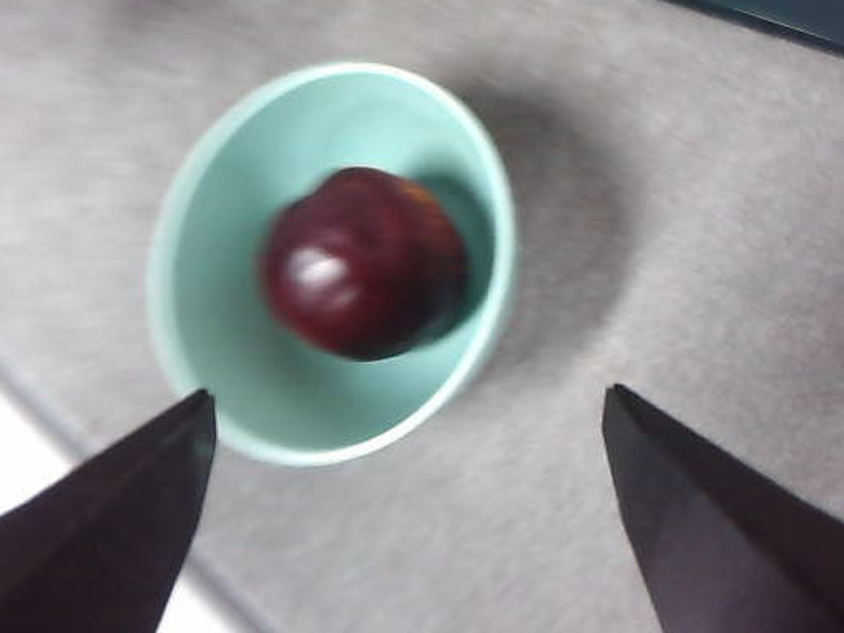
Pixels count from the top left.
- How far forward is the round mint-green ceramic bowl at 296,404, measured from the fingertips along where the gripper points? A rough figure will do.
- 10 centimeters
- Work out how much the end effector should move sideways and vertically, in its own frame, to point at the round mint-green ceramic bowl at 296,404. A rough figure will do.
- left 4 centimeters, then down 7 centimeters
